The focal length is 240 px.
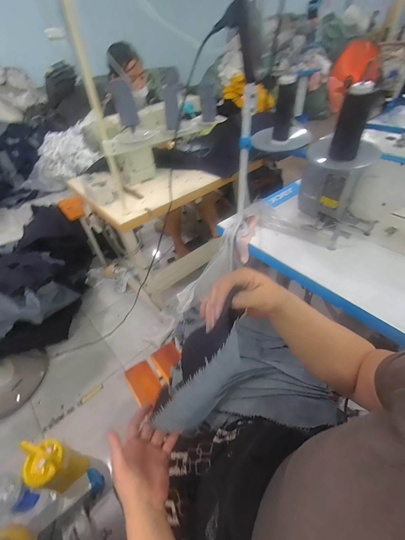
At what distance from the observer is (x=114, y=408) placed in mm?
1058

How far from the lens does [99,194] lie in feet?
2.845

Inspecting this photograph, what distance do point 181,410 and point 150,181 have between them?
2.827 feet

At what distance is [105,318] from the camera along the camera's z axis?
1343 mm

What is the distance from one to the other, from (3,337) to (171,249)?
3.124ft

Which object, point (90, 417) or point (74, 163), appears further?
point (74, 163)

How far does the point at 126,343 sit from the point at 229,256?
76.7 centimetres

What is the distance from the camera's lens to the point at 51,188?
2.175 metres

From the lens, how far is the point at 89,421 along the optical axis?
1.022 metres

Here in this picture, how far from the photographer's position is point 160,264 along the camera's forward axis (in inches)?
64.15

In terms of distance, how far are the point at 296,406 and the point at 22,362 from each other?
1218 mm

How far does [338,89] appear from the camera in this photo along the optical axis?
2.016m

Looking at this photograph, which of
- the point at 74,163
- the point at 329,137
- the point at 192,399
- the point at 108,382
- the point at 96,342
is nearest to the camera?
the point at 192,399

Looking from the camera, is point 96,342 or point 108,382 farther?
point 96,342

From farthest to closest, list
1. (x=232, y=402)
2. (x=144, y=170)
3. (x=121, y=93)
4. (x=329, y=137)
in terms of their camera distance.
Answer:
1. (x=144, y=170)
2. (x=121, y=93)
3. (x=232, y=402)
4. (x=329, y=137)

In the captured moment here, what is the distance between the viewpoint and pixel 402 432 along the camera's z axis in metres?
0.206

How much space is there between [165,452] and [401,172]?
2.402 ft

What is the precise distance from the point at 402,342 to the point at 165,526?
49.0 centimetres

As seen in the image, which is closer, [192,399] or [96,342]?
[192,399]

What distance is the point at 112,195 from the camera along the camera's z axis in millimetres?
879

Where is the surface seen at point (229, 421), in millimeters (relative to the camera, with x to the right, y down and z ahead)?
(59, 336, 537)

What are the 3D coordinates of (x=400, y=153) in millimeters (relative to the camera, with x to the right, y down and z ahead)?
(449, -265, 549)

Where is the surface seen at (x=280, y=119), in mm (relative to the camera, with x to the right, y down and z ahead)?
(168, -322, 519)
